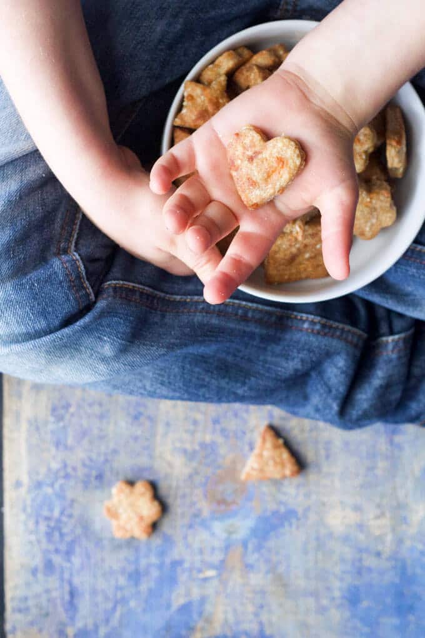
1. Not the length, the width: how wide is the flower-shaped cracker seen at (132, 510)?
4 cm
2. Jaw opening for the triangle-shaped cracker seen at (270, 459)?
3 cm
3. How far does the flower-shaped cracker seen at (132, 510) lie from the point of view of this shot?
58 cm
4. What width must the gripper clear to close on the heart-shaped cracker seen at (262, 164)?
4 cm
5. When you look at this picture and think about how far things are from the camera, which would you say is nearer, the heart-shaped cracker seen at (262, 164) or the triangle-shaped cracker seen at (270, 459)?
the heart-shaped cracker
